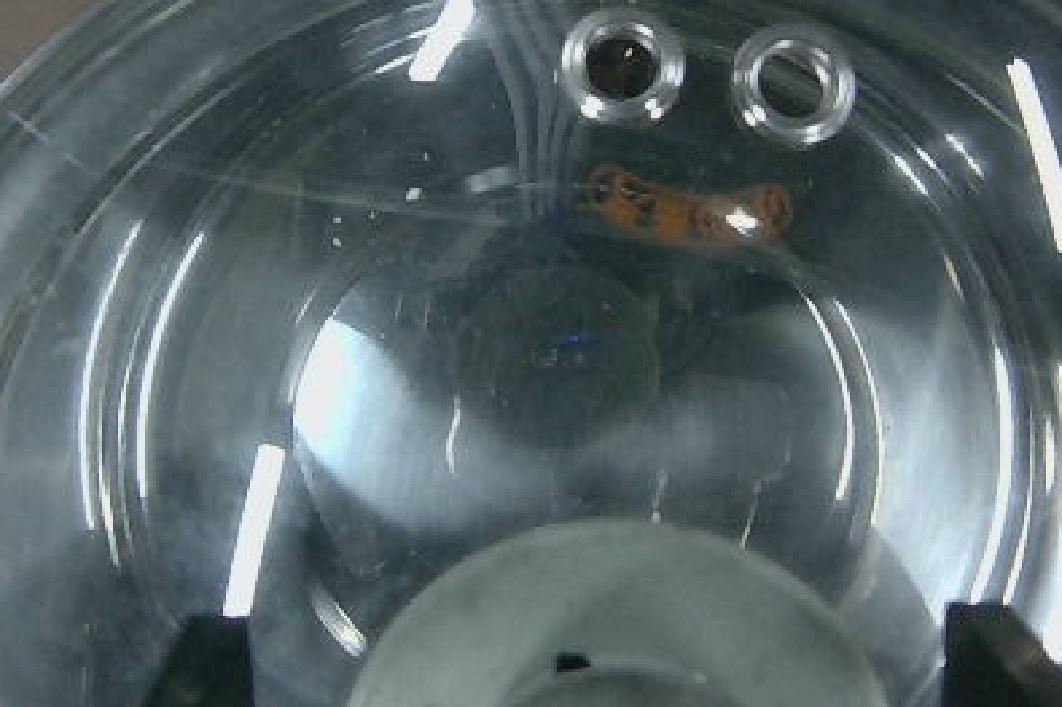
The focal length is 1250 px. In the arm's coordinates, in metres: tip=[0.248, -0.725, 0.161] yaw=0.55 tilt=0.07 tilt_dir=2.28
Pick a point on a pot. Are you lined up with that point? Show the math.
Pot: pixel (638, 235)
Spot straight below the gripper: (589, 643)
Offset right in the image ≈ 0.017 m
Offset up in the image ≈ 0.043 m
Image right, in the arm's axes = (cos(yaw), sin(yaw)) = (cos(0.55), sin(0.55)) = (0.853, 0.523)
Image up, in the arm's axes = (-sin(yaw), cos(yaw)) = (-0.523, 0.853)
Move = offset right × image right + offset up × image up = 0.017 × (0.853, 0.523) + 0.043 × (-0.523, 0.853) = (-0.008, 0.046) m
Target = tip + move = (0.248, -0.725) + (-0.008, 0.046) = (0.240, -0.679) m
Length of the move = √((-0.008)² + 0.046²) = 0.047 m
Lined up (within 0.02 m)? 0.047 ≥ 0.02, so no
